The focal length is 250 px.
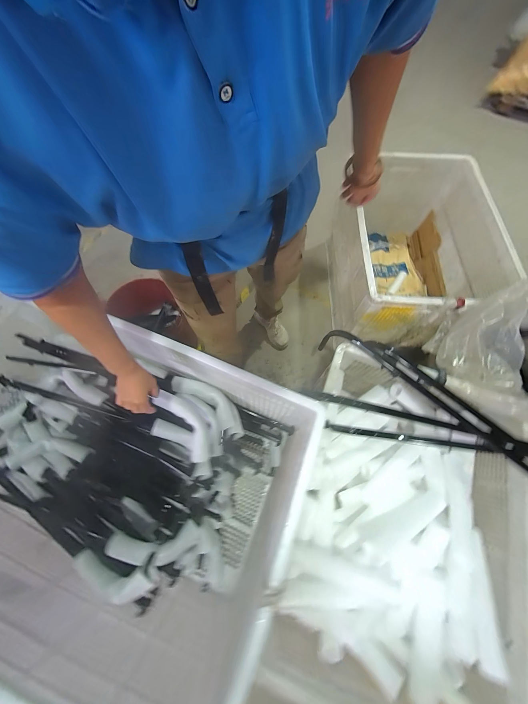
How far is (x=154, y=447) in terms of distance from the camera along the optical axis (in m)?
0.94

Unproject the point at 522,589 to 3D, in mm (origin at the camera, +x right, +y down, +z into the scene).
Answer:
(618, 566, 593)

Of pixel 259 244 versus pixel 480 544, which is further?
pixel 480 544

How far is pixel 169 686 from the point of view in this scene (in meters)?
0.53

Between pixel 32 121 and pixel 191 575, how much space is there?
1.19 metres

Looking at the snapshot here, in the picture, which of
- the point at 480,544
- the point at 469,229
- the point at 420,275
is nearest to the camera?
the point at 480,544

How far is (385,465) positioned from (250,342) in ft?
2.85

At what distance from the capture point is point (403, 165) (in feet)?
4.28

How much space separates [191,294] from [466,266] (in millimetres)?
1275

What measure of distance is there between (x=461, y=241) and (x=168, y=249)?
1389 millimetres

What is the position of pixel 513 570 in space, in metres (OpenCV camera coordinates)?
(0.626, 0.549, 0.624)

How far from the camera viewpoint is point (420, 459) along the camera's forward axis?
2.685 feet

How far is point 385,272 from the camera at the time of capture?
58.96 inches

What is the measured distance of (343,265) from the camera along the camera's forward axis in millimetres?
1252

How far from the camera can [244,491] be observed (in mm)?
1037

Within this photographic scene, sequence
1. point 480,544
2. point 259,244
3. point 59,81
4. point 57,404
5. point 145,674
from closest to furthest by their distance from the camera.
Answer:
point 59,81, point 259,244, point 145,674, point 480,544, point 57,404

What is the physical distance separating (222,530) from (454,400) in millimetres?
931

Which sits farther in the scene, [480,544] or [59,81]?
[480,544]

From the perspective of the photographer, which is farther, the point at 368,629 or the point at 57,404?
the point at 57,404

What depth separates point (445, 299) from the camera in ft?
2.76

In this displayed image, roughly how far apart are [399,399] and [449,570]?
461mm

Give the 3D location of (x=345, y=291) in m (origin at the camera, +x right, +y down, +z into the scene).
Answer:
(0.392, -0.292, 1.188)

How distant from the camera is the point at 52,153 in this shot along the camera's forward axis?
0.18m
